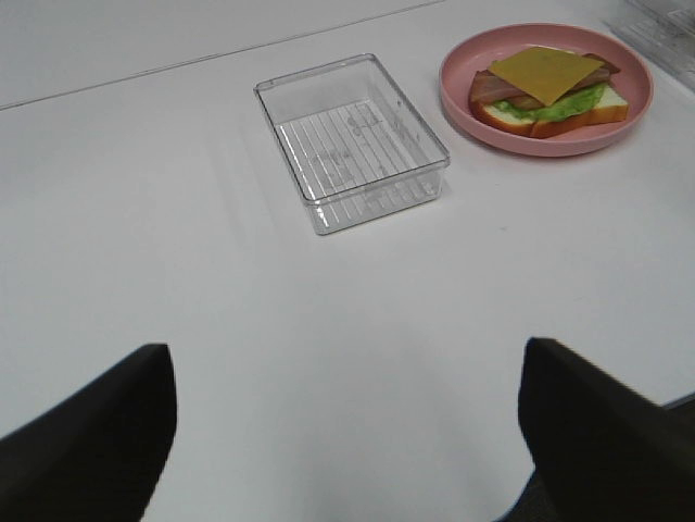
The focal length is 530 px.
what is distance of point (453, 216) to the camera About 0.480 metres.
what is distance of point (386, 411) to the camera About 0.367 metres.
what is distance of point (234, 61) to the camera About 0.674 metres.
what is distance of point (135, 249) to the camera About 0.482 metres.
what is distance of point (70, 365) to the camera About 0.409 metres.
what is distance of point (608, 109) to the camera About 0.524 metres.
